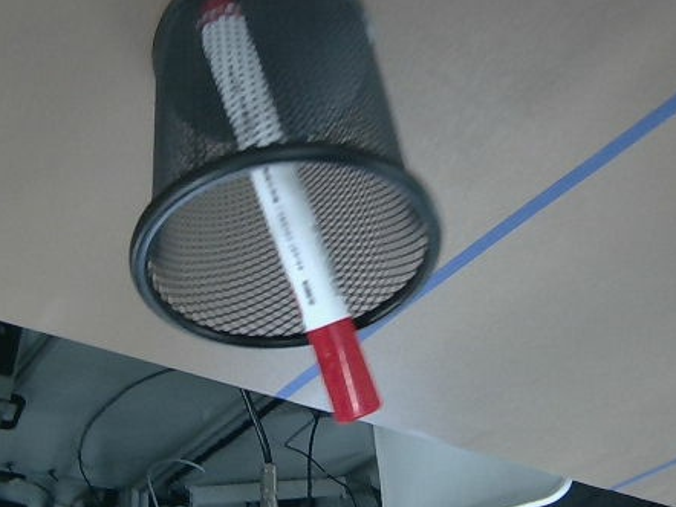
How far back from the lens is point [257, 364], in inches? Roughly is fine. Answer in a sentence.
Along the camera's viewing axis, point [257, 364] is 17in out.
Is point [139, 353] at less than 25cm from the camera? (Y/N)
N
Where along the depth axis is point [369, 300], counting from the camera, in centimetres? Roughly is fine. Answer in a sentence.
The estimated depth of point [369, 300] from the camera is 24cm.
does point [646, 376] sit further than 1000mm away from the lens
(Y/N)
N
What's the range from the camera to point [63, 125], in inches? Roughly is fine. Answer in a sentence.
The distance from the camera to point [63, 125] is 11in.
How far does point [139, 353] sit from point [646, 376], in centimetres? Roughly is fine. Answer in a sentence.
Point [646, 376] and point [139, 353] are 35cm apart.
